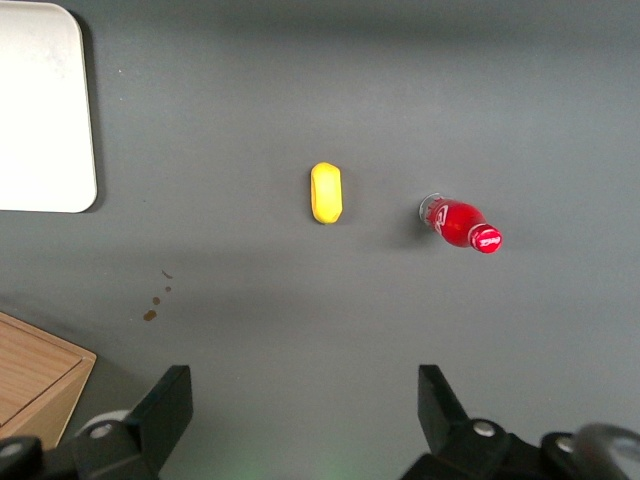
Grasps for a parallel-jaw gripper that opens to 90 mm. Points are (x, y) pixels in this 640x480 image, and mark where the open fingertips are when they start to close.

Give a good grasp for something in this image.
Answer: [[464, 259], [497, 216]]

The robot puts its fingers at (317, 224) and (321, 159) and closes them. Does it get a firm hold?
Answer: Yes

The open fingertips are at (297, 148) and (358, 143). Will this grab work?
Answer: No

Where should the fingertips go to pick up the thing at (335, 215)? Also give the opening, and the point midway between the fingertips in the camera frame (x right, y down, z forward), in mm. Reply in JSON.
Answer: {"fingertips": [[305, 193], [348, 191]], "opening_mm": 59, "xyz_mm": [3, -66, 533]}

